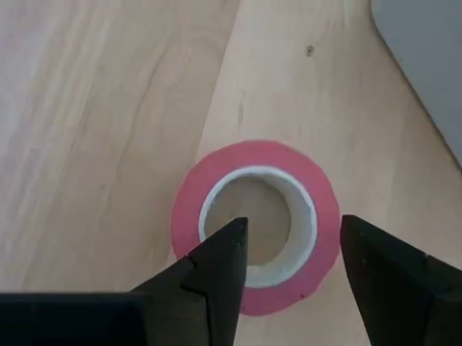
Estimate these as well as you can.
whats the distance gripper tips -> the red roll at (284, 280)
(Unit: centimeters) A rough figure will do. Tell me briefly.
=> It's 2 cm.
